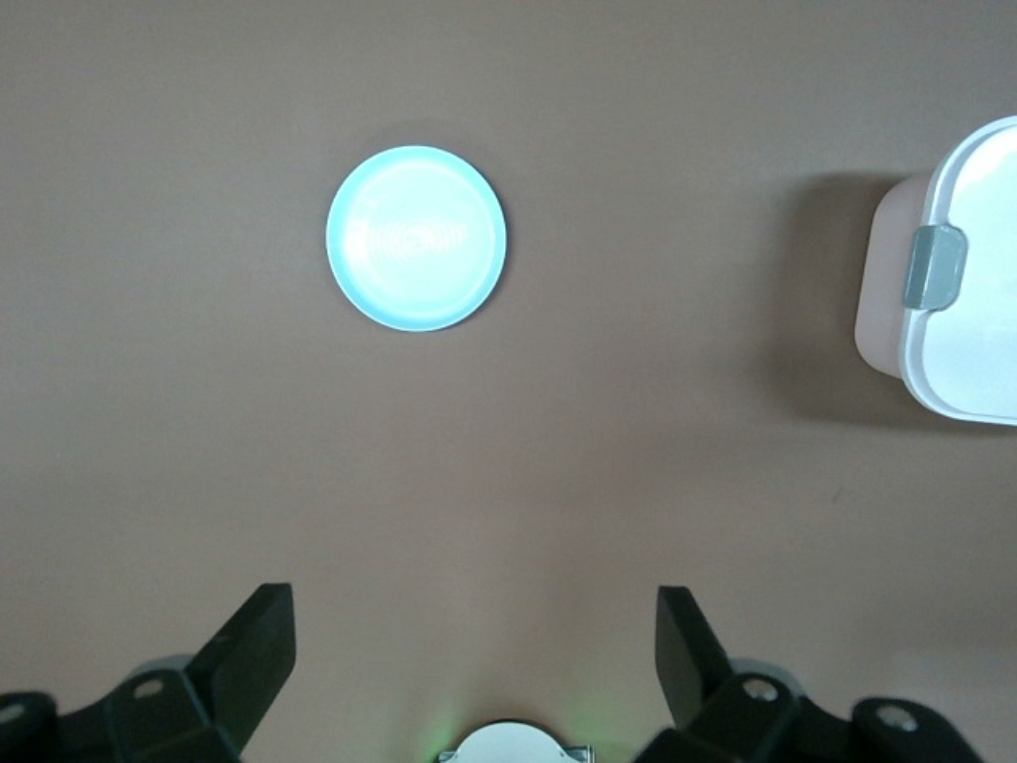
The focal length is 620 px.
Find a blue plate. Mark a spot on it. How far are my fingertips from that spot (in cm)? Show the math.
Where the fingertips would meet: pixel (474, 621), depth ≈ 16.4 cm
Blue plate: pixel (415, 231), depth ≈ 63.6 cm
Forward = object depth - fingertip depth = 63.6 - 16.4 = 47.2 cm
Right of the fingertips ≈ -9.1 cm
Down from the fingertips ≈ -22.5 cm
Straight-line distance = √(forward² + right² + down²) = √(47.2² + (-9.1)² + (-22.5)²) = 53.1 cm
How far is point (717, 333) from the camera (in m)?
0.650
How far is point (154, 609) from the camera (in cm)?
73.1
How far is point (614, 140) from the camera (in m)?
0.621
